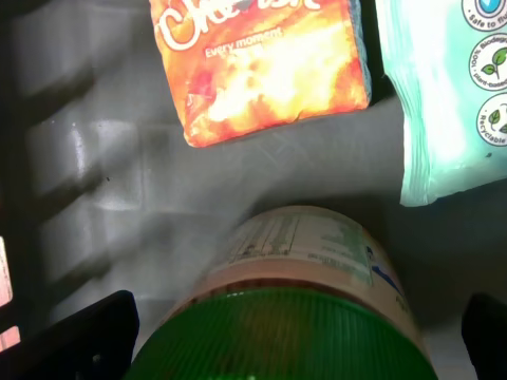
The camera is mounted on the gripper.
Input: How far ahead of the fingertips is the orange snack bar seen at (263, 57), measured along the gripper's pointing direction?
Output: 0.8 inches
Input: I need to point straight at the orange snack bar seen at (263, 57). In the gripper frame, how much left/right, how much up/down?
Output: left by 0.3 inches, up by 2.5 inches
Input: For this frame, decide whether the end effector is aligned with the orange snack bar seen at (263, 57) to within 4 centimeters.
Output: nope
